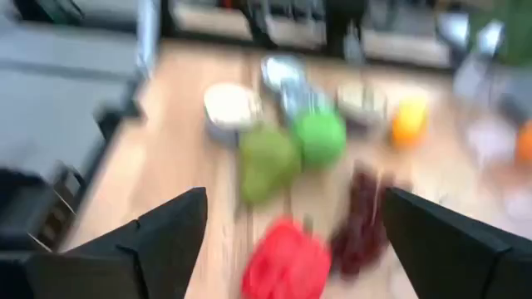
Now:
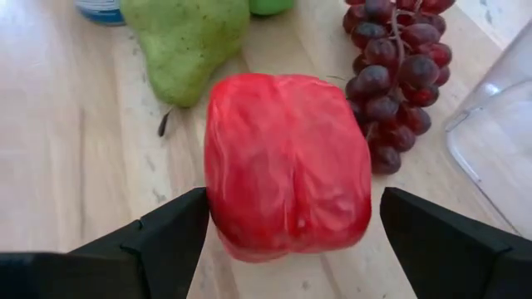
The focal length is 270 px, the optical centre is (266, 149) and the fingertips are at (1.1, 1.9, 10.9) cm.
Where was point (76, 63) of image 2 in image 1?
[199, 160]
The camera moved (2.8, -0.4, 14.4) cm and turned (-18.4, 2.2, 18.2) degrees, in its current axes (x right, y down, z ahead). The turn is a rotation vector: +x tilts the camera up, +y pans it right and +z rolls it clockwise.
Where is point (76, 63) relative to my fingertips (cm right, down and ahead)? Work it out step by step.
In image 1: (199, 160)
Lens distortion: small
Corrected for the turn = (199, 160) rotated by (18.4, -2.2, -18.2) degrees = (179, 96)
Shift in x = 179 - 76 = 103 px
Pixels from centre = 179 - 266 = -87 px
Depth = (focal length × move right - pixels from centre × move ahead) / shift = (270 × 2.8 - (-87) × 14.4) / 103 = (756 - (-1252.8)) / 103 = 2008.8 / 103 = 19.5 cm
Right of the camera ≈ -13.9 cm
Down from the camera ≈ -6.3 cm
From the fingertips = (right, down, depth) - fingertips = (-13.9, -6.3, 19.5) - (1.1, 1.9, 10.9) = (-15.0, -8.2, 8.6) cm
If I closed now, would that point be between the fingertips? no
